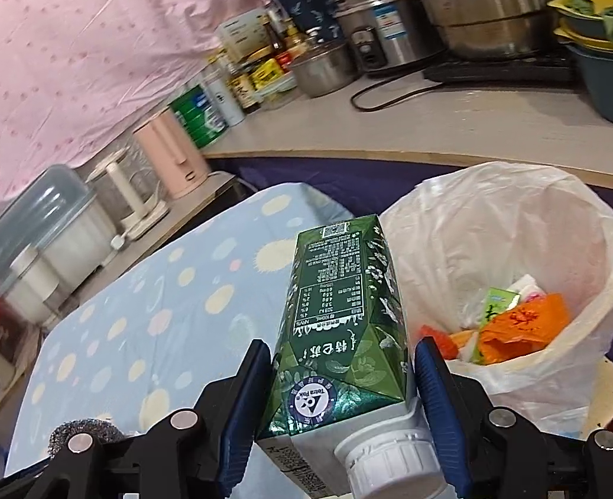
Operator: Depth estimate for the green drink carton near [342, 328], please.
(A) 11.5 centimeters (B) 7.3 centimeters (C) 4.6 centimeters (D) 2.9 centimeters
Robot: (A)
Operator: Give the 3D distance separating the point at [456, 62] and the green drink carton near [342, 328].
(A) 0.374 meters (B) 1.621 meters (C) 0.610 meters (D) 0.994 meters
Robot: (C)
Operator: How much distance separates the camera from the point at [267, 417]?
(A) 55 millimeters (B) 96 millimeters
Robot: (B)
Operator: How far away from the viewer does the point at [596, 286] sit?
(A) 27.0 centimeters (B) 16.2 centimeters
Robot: (A)
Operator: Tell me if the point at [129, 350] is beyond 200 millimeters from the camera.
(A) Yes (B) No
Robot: (A)
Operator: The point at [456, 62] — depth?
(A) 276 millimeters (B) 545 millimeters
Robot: (B)
